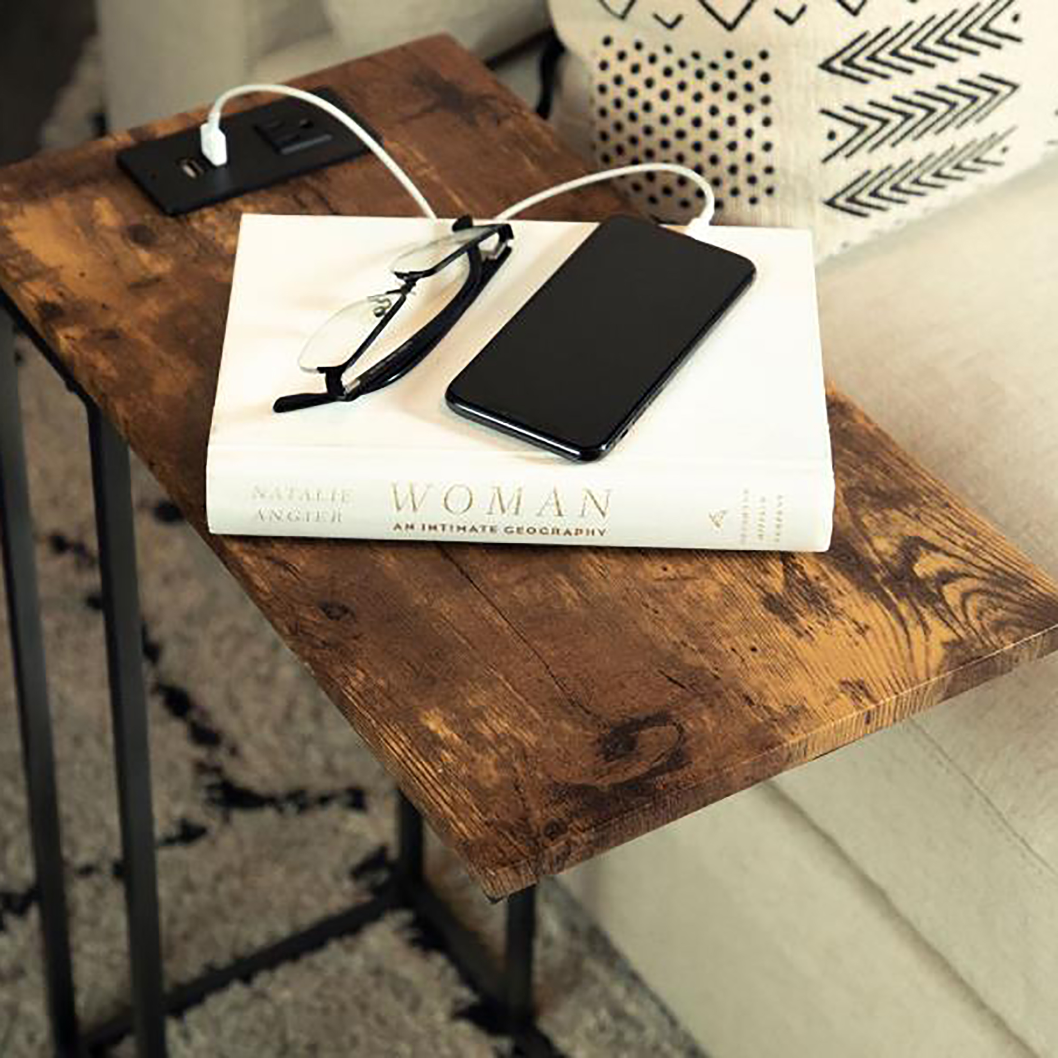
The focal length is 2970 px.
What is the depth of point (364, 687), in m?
1.061
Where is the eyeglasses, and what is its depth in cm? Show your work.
Pixel: (382, 310)
Opposite edges: (274, 409), (509, 225)
Size in the image = sqrt((509 - 274)**2 + (409 - 225)**2) = 298 px
True size ~ 11.7 cm
Depth = focal length * true size / size in the image = 2970 * 11.7 / 298 = 116.6 cm
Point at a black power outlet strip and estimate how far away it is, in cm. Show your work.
Pixel: (248, 154)
Opposite edges: (134, 180), (365, 122)
Size in the image = sqrt((365 - 134)**2 + (180 - 122)**2) = 238 px
True size ~ 10.3 cm
Depth = focal length * true size / size in the image = 2970 * 10.3 / 238 = 128.5 cm
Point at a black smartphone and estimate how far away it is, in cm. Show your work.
Pixel: (600, 337)
Opposite edges: (485, 424), (716, 246)
Size in the image = sqrt((716 - 485)**2 + (424 - 246)**2) = 292 px
True size ~ 11.3 cm
Depth = focal length * true size / size in the image = 2970 * 11.3 / 292 = 114.9 cm
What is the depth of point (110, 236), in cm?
124.1
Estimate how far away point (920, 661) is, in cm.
107.7
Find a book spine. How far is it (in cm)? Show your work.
Pixel: (523, 502)
Opposite edges: (206, 494), (828, 511)
Size in the image = sqrt((828 - 206)**2 + (511 - 494)**2) = 622 px
True size ~ 23.0 cm
Depth = focal length * true size / size in the image = 2970 * 23.0 / 622 = 109.8 cm
